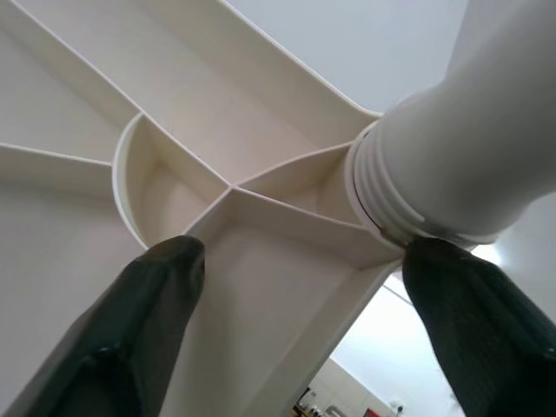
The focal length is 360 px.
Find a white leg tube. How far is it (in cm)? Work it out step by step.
Pixel: (453, 164)
Edges: (438, 85), (531, 201)
Apparent size = √((531 − 438)² + (201 − 85)²) = 149 px
Real size ≈ 3.1 cm
Distance from the camera = focal length × real size ÷ apparent size = 360 × 3.1 ÷ 149 = 7.5 cm
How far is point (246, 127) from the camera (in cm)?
14.5
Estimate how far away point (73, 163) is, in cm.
11.6
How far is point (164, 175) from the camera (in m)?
0.132
